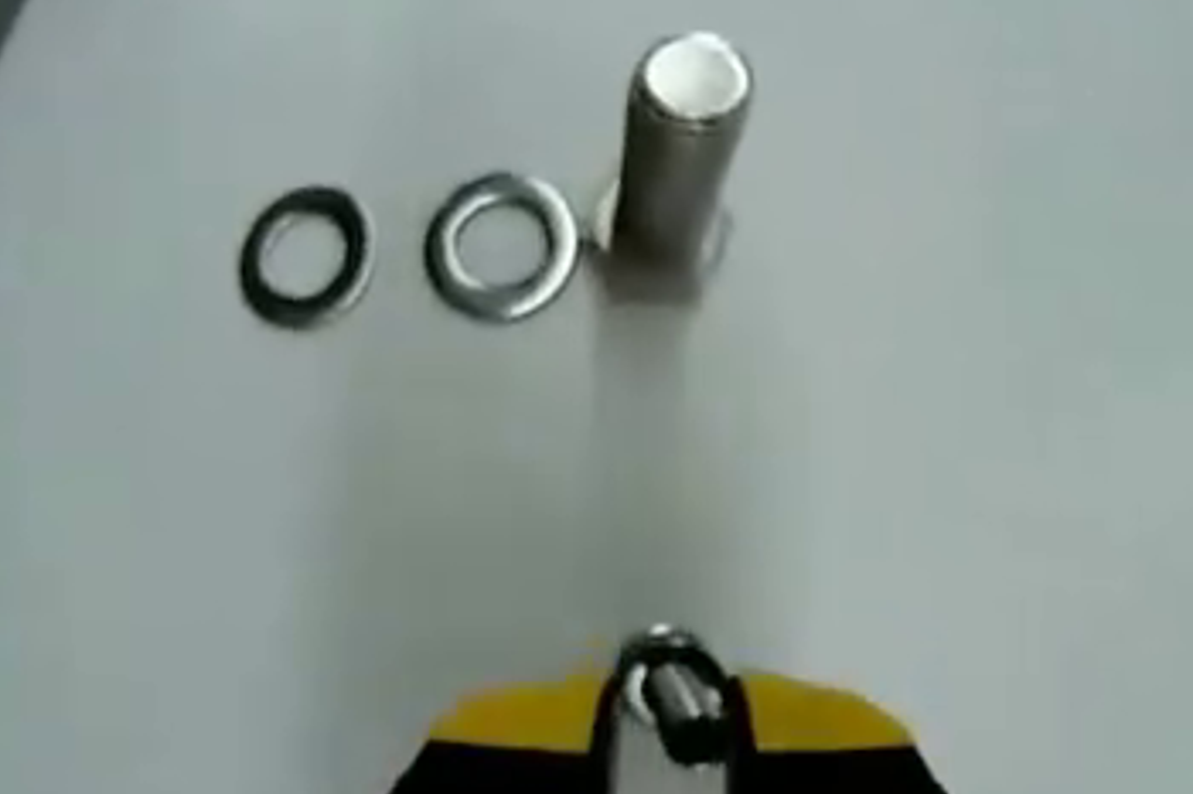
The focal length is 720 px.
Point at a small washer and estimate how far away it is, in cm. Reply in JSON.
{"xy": [478, 298], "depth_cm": 15.7}
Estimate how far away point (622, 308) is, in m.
0.160
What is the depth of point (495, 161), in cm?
16.7
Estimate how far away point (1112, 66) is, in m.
0.197
